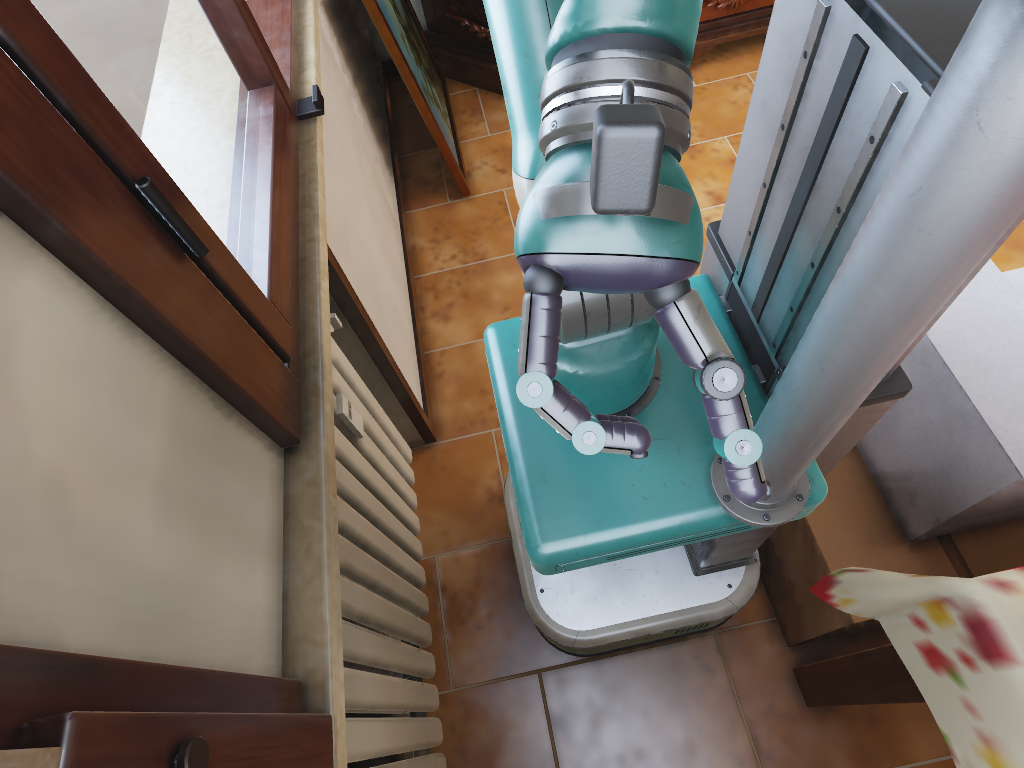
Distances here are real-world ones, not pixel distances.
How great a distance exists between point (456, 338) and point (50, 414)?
1450 mm

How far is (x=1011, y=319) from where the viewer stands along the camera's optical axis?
778 millimetres

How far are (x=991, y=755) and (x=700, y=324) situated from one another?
2.227ft

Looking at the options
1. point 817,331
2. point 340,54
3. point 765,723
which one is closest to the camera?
point 817,331

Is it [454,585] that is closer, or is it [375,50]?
[454,585]

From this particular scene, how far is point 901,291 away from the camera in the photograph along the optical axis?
279mm

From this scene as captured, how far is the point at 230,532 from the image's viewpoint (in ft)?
1.690

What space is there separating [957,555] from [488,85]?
7.124 feet

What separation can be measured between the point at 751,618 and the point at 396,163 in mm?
1841

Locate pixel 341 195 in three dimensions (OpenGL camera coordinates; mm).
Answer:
(-356, 393, -1225)

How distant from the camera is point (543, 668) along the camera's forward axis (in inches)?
51.75

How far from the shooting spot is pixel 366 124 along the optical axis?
69.10 inches

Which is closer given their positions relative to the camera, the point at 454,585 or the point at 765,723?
the point at 765,723

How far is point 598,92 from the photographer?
209mm

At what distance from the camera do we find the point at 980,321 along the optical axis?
797 mm

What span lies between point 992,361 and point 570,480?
61.5 centimetres

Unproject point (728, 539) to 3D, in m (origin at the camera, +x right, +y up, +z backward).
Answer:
(0.353, -0.253, -0.957)

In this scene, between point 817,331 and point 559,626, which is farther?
point 559,626

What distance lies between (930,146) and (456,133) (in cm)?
218.8

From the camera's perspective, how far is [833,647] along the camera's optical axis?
4.138 ft

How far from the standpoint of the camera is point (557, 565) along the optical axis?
581 mm

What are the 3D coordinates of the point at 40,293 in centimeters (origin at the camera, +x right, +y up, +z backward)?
(-29.3, 5.6, -36.5)

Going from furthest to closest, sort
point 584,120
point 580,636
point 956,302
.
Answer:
1. point 580,636
2. point 956,302
3. point 584,120
